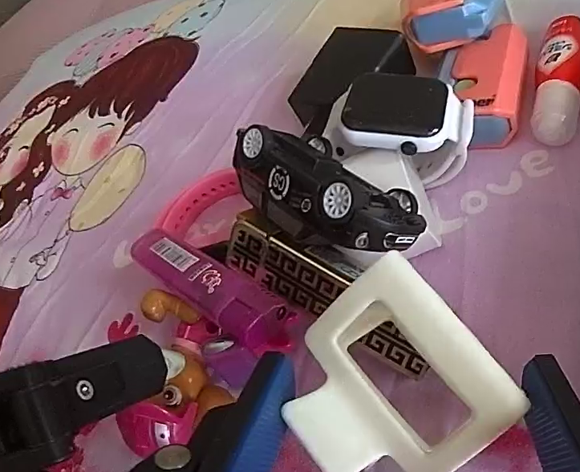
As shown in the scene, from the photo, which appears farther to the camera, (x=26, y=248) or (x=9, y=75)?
(x=9, y=75)

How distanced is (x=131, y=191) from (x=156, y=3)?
318 mm

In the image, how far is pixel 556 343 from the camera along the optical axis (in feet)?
0.436

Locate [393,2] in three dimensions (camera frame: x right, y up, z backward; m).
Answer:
(0.060, 0.148, -0.283)

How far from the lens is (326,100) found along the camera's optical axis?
0.214 m

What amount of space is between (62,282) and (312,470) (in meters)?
0.189

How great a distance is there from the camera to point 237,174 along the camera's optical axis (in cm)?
17.3

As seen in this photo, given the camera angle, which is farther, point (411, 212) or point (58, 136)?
point (58, 136)

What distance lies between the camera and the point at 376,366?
0.156 m

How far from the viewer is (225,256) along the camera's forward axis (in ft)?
0.643

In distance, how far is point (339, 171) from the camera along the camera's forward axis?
141mm

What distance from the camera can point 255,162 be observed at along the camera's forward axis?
16.2 centimetres

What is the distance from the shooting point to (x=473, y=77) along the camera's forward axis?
0.191 meters

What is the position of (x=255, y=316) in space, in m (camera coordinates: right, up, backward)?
(-0.011, -0.025, -0.156)

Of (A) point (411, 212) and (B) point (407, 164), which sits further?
(B) point (407, 164)

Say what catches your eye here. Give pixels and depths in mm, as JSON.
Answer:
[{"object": "black-and-gold patterned box", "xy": [298, 280], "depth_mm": 160}, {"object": "purple tube", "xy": [208, 280], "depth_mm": 171}, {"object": "red-and-white bottle", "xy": [563, 75], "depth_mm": 170}, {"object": "black toy car", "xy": [326, 195], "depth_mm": 140}, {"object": "white smartwatch", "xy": [398, 108], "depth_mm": 166}]

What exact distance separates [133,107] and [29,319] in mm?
165

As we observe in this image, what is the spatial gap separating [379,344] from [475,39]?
0.499 feet
